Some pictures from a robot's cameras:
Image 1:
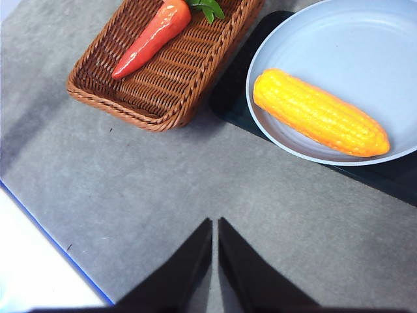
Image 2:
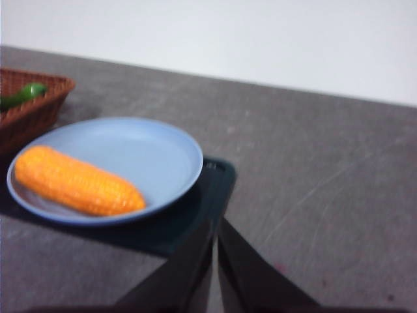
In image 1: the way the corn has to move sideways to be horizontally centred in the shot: left.
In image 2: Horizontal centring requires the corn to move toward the right.
